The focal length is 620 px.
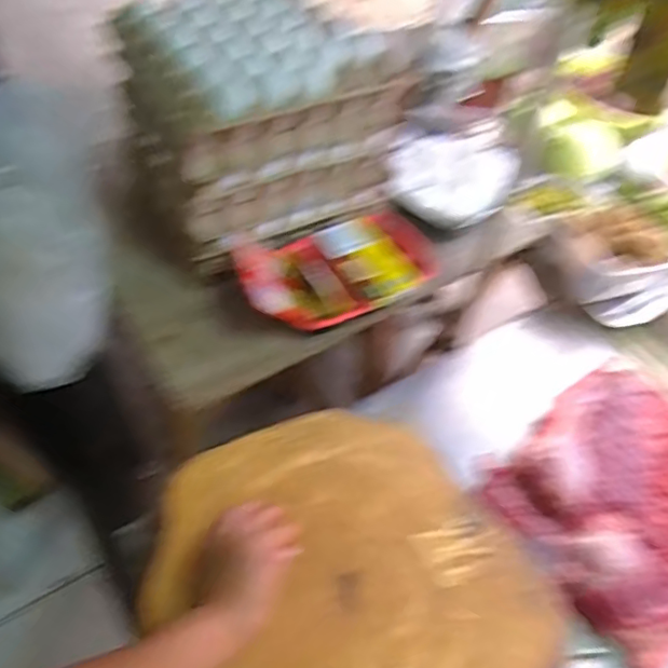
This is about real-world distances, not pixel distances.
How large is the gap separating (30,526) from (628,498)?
1.195 meters

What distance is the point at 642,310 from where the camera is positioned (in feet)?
3.247

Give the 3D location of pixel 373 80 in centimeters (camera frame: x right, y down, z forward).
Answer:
(4.9, -31.3, 75.8)

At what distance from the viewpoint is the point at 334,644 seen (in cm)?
59.3

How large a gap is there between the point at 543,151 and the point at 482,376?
483mm

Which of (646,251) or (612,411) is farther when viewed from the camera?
(646,251)

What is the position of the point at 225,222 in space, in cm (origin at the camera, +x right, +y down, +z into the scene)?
(-13.3, -13.6, 75.9)

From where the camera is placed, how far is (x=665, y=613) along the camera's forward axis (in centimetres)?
69.2

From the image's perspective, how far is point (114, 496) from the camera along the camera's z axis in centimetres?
141.7

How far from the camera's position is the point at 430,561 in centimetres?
66.6

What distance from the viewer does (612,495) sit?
0.762 m

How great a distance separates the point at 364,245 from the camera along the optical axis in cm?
80.9

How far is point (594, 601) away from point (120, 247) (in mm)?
695

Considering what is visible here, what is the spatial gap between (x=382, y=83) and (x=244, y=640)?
629 mm

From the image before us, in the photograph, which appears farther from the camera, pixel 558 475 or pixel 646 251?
pixel 646 251

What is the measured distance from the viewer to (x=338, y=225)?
2.761 feet

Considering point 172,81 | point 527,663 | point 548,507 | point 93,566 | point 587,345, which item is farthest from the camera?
point 93,566

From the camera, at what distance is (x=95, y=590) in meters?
1.383

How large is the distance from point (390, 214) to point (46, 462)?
3.011 ft

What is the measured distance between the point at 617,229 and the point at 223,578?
82.9 centimetres

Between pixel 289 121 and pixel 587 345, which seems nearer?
pixel 289 121

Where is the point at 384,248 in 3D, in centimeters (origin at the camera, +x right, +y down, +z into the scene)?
(6.7, -11.2, 80.7)

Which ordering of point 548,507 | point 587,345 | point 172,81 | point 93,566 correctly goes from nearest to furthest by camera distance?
point 172,81 < point 548,507 < point 587,345 < point 93,566
